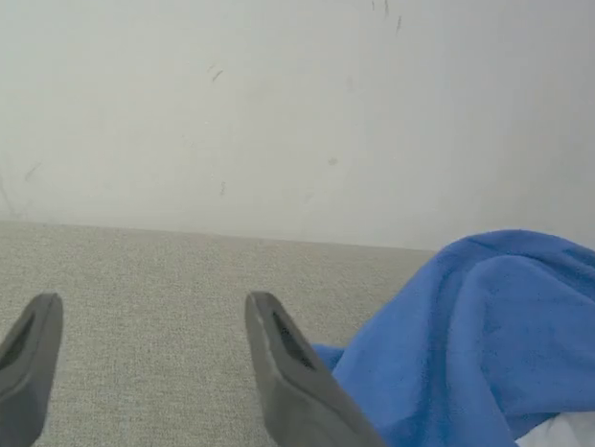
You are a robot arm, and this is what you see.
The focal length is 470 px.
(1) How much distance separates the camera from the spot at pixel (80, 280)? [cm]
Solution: 31 cm.
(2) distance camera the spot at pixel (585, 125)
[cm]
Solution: 67 cm.
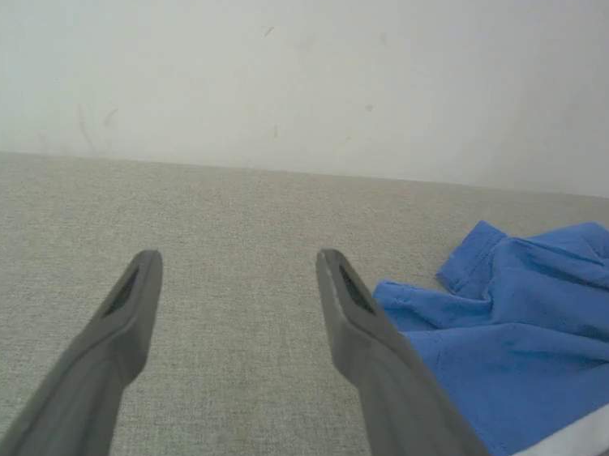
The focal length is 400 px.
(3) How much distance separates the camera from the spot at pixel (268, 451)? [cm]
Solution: 18 cm.
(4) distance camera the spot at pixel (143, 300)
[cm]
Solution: 8 cm.
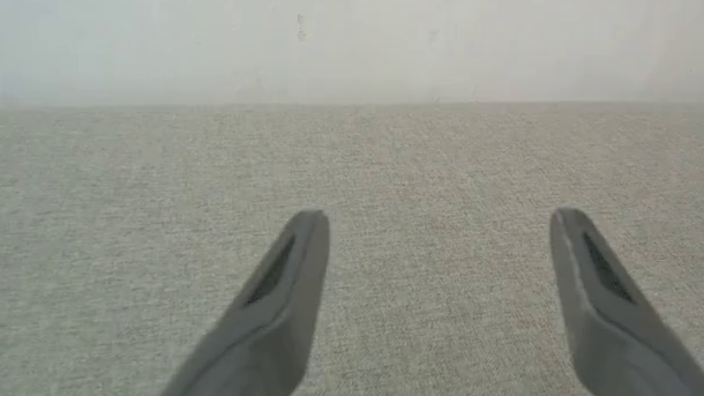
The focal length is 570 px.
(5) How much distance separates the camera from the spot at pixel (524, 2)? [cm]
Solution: 46 cm.
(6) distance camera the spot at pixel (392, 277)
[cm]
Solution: 21 cm.
